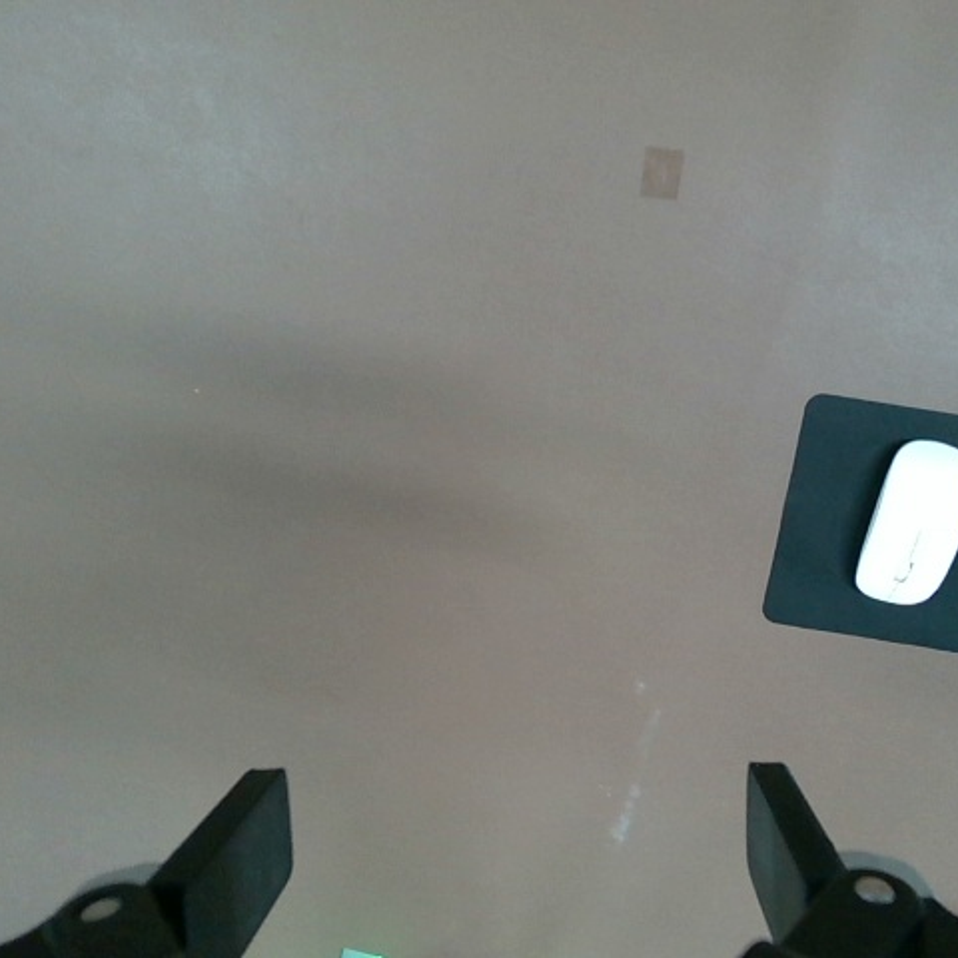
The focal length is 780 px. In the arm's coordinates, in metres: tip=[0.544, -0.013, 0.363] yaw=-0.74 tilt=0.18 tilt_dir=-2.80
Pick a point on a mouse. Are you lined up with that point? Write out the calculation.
Mouse: at (921, 513)
Going straight down, the gripper lands at: (601, 446)
Gap right in the picture ≈ 0.207 m
Gap up in the picture ≈ -0.040 m
Picture right, in the arm's axes = (cos(yaw), sin(yaw)) = (cos(-0.74), sin(-0.74)) = (0.738, -0.674)
Picture up, in the arm's axes = (-sin(yaw), cos(yaw)) = (0.674, 0.738)
Move = gap right × picture right + gap up × picture up = 0.207 × (0.738, -0.674) + (-0.040) × (0.674, 0.738) = (0.126, -0.169) m
Target = tip + move = (0.544, -0.013) + (0.126, -0.169) = (0.670, -0.182) m
Distance to move = √(0.126² + (-0.169)²) = 0.211 m
Lined up (within 0.02 m)? 0.211 ≥ 0.02, so no
